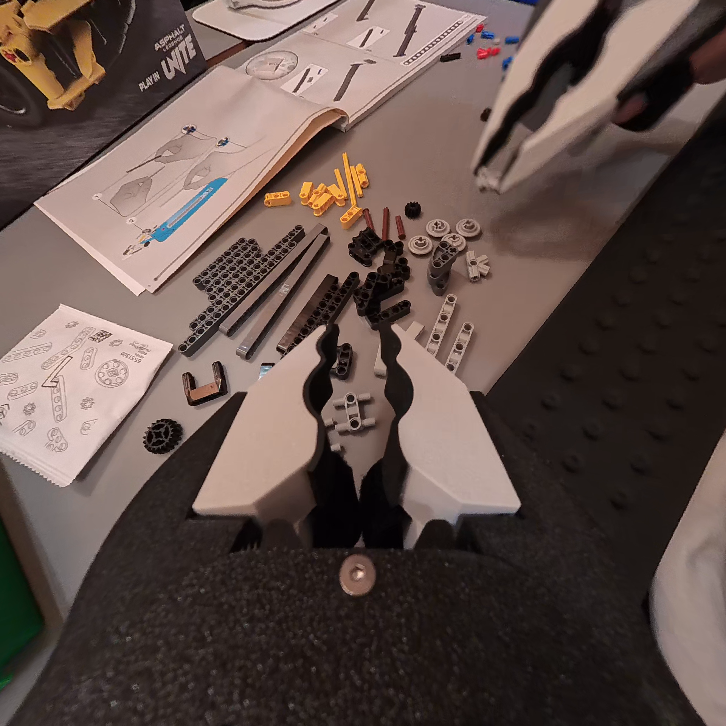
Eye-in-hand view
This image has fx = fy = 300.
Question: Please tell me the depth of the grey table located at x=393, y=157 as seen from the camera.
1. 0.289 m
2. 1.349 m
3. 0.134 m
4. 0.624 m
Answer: 1

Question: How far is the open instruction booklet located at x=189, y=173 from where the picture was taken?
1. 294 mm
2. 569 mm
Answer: 1

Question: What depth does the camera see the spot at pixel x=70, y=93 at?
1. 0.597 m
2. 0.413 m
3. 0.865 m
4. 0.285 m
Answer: 4

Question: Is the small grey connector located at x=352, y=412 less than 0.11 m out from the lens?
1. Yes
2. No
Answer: 2

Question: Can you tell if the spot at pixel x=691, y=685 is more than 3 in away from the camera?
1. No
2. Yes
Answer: 2

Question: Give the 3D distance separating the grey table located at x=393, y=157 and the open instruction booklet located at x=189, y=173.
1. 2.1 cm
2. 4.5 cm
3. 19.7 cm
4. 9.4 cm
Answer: 3

